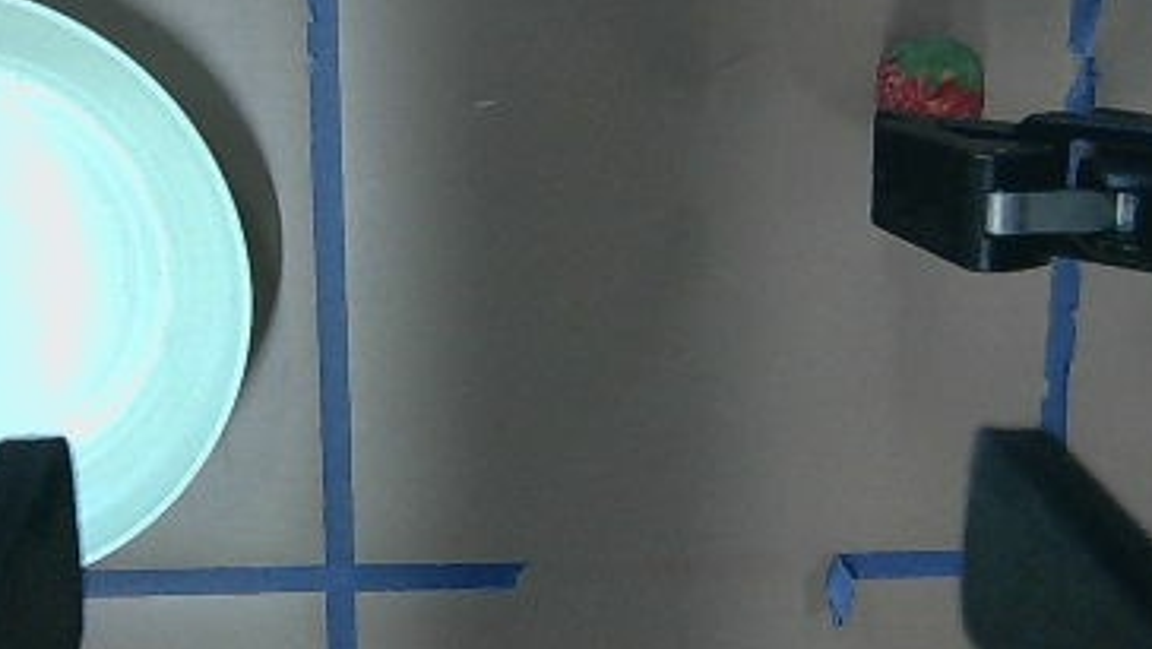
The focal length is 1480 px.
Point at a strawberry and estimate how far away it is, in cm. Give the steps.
Position in the image: (932, 77)
Opposite edges: (878, 79), (982, 79)
Apparent size = 982 - 878 = 104 px
Actual size ≈ 3.0 cm
Distance = focal length · actual size / apparent size = 1480 · 3.0 / 104 = 42.7 cm
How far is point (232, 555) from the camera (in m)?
0.50
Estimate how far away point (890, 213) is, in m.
0.36
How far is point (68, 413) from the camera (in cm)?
48.4
